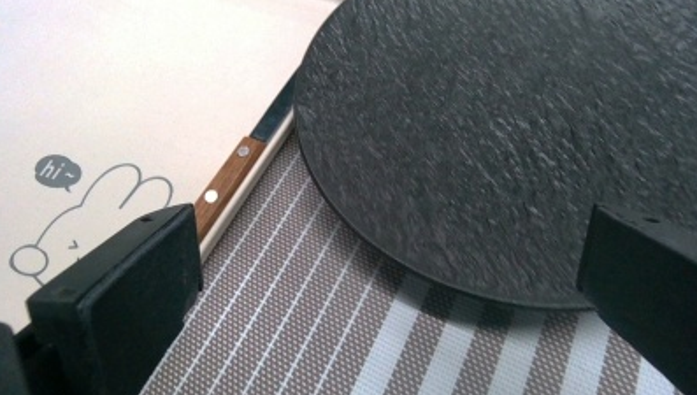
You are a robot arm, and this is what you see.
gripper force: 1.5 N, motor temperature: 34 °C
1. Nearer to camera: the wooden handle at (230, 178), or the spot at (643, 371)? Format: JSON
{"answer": "spot at (643, 371)"}
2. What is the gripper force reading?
The gripper force is 1.5 N.
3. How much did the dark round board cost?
Can't tell from the photo.
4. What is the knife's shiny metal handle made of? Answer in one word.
Wood
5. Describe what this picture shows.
A dark, textured round board sits over a striped mat, beside a knife with a brown handle and a cream surface with a cartoon drawing, with black gripper fingers at the edges.
